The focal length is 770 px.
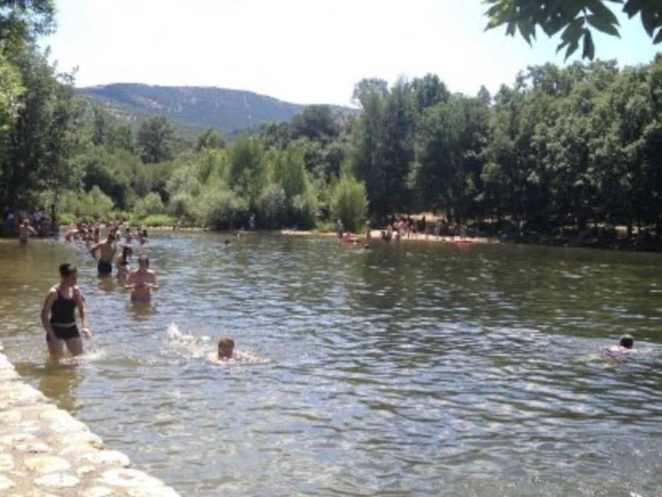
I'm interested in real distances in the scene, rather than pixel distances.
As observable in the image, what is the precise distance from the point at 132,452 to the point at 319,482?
2.12m

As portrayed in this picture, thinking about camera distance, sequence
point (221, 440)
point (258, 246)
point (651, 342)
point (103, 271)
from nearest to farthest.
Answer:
point (221, 440), point (651, 342), point (103, 271), point (258, 246)

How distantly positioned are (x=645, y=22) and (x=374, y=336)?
1346cm

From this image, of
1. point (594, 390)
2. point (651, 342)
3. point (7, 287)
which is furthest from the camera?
point (7, 287)

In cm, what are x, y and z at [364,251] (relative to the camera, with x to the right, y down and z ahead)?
(210, 18, 4845)

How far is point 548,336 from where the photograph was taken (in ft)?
57.1

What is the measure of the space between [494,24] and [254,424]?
259 inches

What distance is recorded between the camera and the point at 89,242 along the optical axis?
40.2 m

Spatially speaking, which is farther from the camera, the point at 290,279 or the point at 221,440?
the point at 290,279

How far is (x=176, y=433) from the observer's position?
9038 mm

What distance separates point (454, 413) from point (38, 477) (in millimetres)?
6584

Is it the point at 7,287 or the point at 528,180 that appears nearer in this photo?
the point at 7,287

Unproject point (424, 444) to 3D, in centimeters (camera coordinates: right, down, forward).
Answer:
(110, 232, 916)

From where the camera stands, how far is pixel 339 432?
946cm

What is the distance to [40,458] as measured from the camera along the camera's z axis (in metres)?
5.63

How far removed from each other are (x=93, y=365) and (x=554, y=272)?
27691 mm

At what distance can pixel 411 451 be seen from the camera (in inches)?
350

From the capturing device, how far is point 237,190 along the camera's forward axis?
76.8m

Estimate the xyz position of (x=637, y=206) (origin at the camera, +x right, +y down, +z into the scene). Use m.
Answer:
(23.45, -3.19, 60.08)

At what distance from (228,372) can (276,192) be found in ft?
208

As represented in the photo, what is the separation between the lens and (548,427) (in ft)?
33.3

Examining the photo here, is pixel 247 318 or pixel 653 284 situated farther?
pixel 653 284

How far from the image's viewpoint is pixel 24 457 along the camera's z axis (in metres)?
5.61
